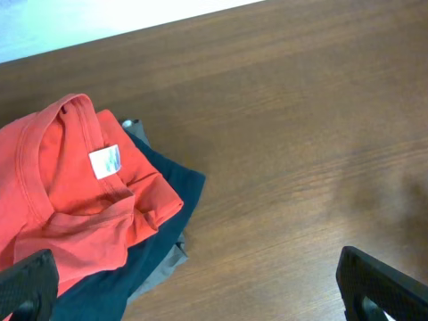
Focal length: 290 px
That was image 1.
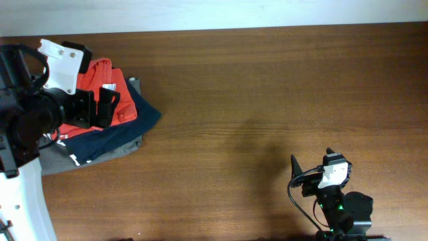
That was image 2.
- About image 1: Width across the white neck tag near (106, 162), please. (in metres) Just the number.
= 0.035
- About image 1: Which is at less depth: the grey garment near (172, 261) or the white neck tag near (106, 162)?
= white neck tag
